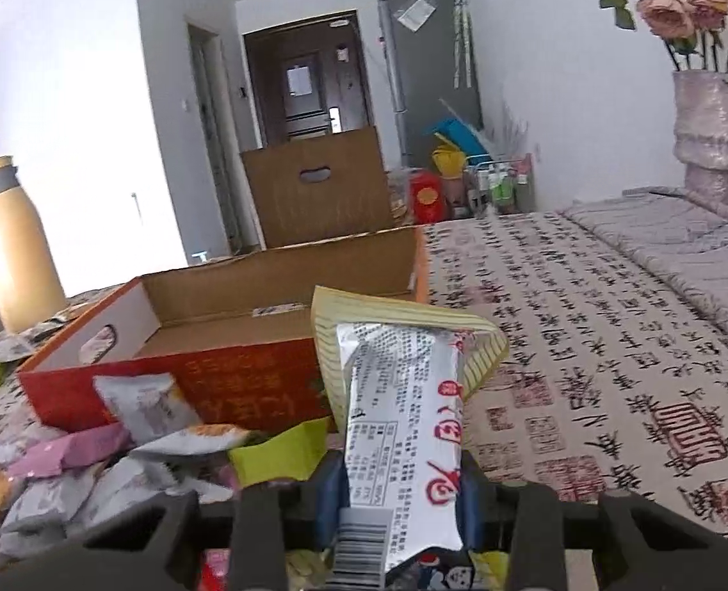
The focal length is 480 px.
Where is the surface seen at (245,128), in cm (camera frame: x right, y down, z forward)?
(-114.2, -161.4, 428.9)

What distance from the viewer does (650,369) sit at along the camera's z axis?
0.28 metres

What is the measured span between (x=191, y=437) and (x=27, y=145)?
3.42m

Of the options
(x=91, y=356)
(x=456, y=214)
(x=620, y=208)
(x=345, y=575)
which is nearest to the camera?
(x=345, y=575)

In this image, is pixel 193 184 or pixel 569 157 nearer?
pixel 569 157

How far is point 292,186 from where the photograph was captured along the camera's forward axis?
1.28 meters

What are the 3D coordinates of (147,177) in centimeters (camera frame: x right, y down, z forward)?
(-134.0, -75.3, 268.4)

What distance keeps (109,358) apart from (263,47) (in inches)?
188.84

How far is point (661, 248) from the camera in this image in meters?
0.48

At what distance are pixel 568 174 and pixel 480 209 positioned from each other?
64.9 centimetres

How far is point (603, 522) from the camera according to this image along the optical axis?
0.235ft

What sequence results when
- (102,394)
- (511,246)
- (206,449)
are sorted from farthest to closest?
(511,246)
(102,394)
(206,449)

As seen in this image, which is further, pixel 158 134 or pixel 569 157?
pixel 158 134

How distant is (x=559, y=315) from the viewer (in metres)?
0.39

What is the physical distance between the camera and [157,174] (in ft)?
8.80

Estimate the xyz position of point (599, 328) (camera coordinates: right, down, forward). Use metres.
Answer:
(0.191, 0.023, 0.355)

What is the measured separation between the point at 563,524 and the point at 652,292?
1.351 ft

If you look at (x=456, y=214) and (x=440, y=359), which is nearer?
(x=440, y=359)

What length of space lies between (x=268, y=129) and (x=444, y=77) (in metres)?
2.36

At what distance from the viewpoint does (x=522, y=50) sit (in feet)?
5.81

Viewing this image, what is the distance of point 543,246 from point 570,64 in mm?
1105

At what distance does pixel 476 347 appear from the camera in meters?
0.14

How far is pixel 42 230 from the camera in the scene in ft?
2.34
